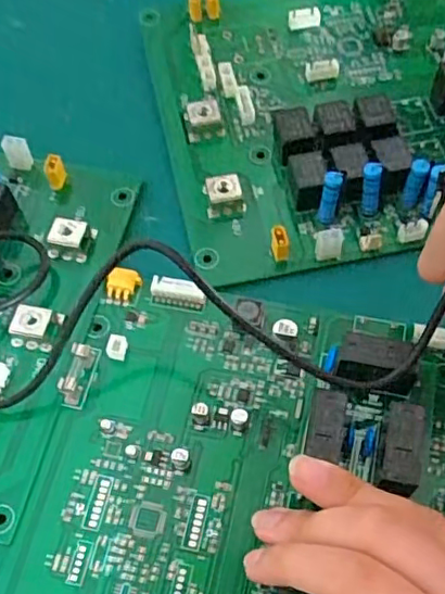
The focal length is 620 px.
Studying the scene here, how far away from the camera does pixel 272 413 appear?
23.9cm

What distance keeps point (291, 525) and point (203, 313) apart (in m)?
0.10

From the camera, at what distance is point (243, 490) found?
223 millimetres

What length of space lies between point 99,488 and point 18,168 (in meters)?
0.16

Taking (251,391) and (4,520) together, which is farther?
(251,391)

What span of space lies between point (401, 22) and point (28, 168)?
0.674ft

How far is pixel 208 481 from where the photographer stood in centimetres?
22.5

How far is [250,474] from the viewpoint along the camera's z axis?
8.90 inches

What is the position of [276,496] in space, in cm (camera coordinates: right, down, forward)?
(2.0, 7.4, 22.1)

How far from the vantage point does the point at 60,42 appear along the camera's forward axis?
0.41m

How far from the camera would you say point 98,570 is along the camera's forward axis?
21.0cm

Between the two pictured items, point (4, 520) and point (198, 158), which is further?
point (198, 158)

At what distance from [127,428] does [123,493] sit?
26 mm

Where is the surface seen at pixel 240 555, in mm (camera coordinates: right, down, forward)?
(6, 92, 210)

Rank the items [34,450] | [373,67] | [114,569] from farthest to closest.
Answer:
[373,67]
[34,450]
[114,569]

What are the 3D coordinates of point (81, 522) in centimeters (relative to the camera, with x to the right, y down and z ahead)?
(-5.1, 8.2, 21.9)

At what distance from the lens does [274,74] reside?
332mm

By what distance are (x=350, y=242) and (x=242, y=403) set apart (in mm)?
93

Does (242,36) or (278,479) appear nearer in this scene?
(278,479)

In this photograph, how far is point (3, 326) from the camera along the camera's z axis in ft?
0.87

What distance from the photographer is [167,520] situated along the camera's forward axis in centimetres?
21.8

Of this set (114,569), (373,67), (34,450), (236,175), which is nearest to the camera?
(114,569)
